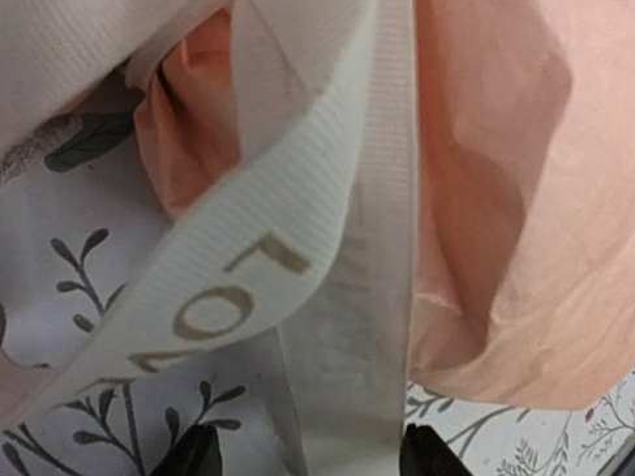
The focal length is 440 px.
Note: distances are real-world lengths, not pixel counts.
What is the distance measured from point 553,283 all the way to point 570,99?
0.103 ft

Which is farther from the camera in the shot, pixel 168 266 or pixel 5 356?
pixel 5 356

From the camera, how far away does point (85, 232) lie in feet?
0.301

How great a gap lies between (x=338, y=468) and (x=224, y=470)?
2.8 cm

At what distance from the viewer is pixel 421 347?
7.4 centimetres

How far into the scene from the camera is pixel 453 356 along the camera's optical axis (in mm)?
72

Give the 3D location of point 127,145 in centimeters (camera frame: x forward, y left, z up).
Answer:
(9.9, 4.6, 2.2)

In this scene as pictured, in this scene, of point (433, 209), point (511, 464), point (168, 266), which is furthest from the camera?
point (511, 464)

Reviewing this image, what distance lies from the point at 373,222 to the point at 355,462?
0.070m

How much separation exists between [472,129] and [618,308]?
8.3cm

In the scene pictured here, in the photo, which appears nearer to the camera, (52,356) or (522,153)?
(522,153)

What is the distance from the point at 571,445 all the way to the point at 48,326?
0.201m

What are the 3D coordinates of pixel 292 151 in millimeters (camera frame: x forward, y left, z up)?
(36, 2, 7)

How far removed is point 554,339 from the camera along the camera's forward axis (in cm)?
8.9

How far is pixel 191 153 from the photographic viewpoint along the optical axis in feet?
0.263

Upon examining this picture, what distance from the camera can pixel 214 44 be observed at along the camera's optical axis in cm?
6.7

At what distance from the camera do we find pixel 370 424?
8.8cm

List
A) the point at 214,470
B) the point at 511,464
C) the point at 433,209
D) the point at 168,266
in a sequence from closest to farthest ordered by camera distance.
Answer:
1. the point at 168,266
2. the point at 433,209
3. the point at 214,470
4. the point at 511,464

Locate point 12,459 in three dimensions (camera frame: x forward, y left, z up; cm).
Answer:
(7.5, 6.8, -5.1)

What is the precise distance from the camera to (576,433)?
16.3 cm

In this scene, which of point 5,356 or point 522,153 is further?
point 5,356

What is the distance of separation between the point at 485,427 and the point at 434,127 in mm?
118

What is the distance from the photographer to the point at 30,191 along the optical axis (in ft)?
0.284
